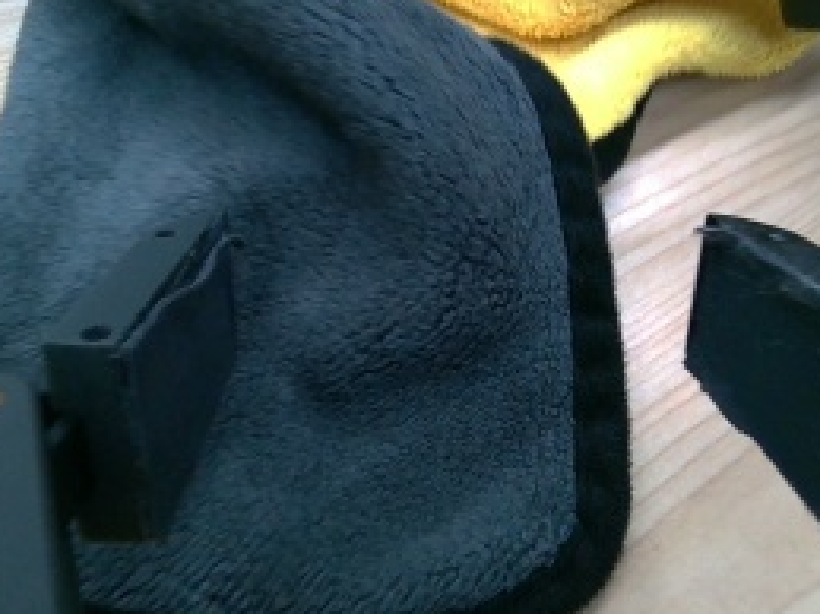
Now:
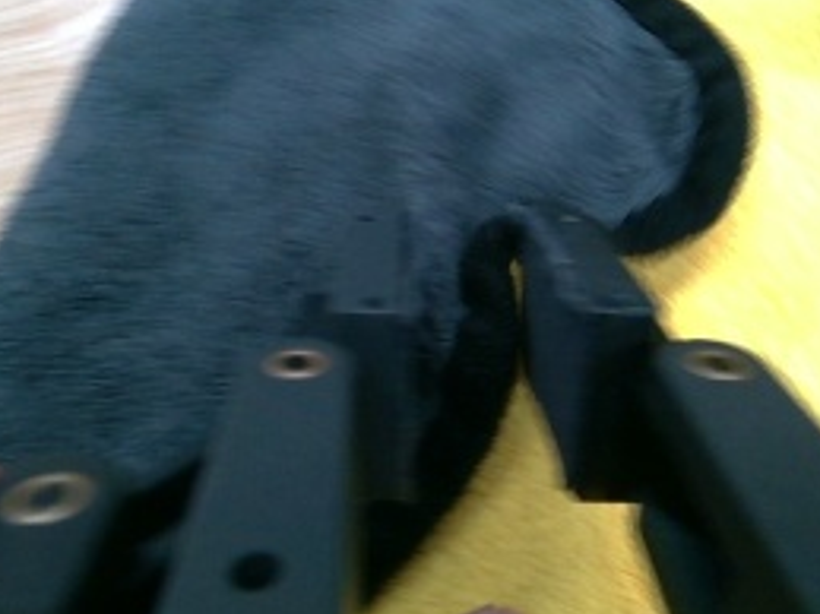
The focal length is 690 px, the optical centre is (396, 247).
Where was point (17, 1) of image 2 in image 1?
out of view
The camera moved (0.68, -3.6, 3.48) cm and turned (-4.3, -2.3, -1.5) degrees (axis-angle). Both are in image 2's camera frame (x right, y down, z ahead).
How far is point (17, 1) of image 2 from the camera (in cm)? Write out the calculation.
Match in image 1: out of view, so can't triangulate
Estimated depth: about 15.7 cm
